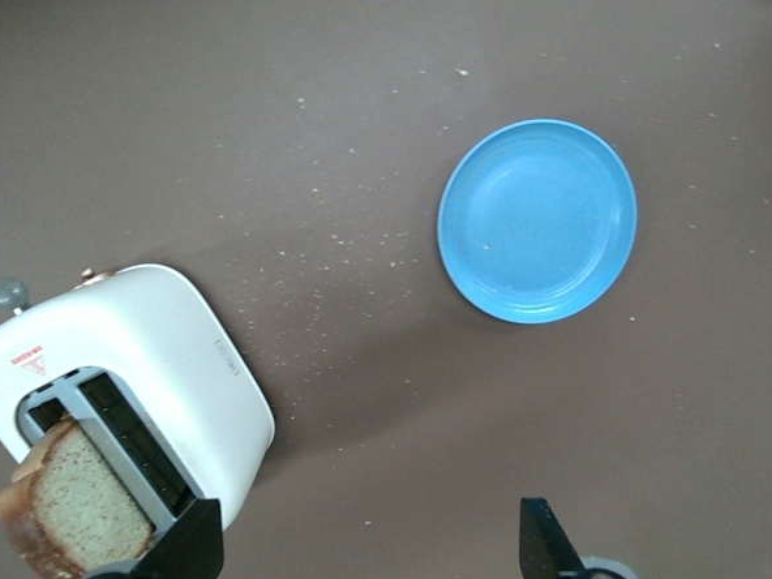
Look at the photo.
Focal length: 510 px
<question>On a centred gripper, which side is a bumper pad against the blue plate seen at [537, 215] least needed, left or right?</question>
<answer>Left</answer>
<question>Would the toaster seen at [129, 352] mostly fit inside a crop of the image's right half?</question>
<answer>No</answer>
